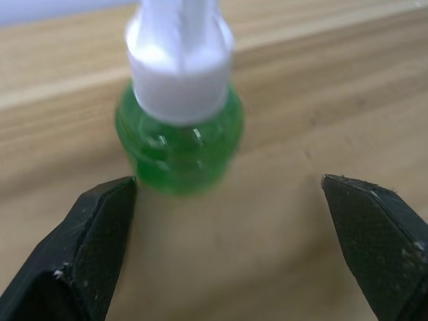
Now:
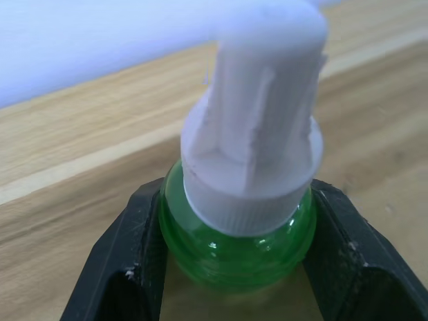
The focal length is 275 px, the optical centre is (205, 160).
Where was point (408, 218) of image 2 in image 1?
[358, 148]
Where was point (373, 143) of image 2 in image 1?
[342, 90]
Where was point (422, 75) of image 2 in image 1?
[396, 42]
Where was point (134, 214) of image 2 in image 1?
on the gripper
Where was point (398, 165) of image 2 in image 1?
[359, 109]
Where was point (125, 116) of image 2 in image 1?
hidden
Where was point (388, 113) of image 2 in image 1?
[360, 69]
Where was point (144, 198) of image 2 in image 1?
on the gripper
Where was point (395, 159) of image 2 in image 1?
[357, 104]
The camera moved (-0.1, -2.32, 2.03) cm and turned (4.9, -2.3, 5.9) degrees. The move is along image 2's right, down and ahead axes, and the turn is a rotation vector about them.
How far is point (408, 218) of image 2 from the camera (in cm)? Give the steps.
In image 1: (358, 148)
Lens distortion: small
Without the rotation = (358, 148) rotated by (-4.9, 2.3, -5.9) degrees = (371, 155)
Disparity in y = 155 - 218 = -63 px
Pixels from centre = 155 - 160 = -5 px
Depth = (focal length * move down - pixels from centre * move ahead) / disparity = (275 * (-2.32) - (-5) * 2.03) / (-63) = (-638 - (-10.15)) / (-63) = -627.85 / (-63) = 10.0 cm
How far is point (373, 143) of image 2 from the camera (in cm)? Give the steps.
In image 1: (342, 90)
Lens distortion: small
Without the rotation = (342, 90) rotated by (-4.9, 2.3, -5.9) degrees = (346, 99)
Disparity in y = 99 - 143 = -44 px
Pixels from centre = 99 - 160 = -61 px
Depth = (focal length * move down - pixels from centre * move ahead) / disparity = (275 * (-2.32) - (-61) * 2.03) / (-44) = (-638 - (-123.83)) / (-44) = -514.17 / (-44) = 11.7 cm
